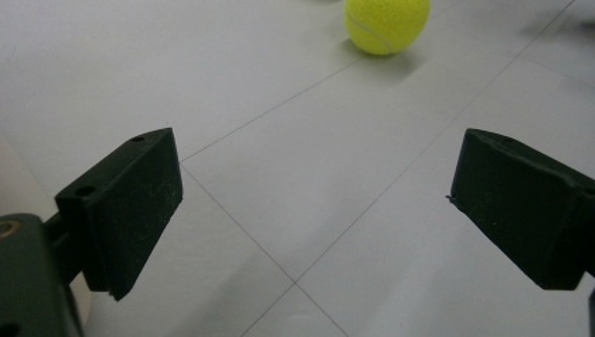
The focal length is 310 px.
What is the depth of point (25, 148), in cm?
16.0
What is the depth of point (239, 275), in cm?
12.9
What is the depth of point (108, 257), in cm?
6.4
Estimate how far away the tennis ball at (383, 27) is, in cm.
23.7
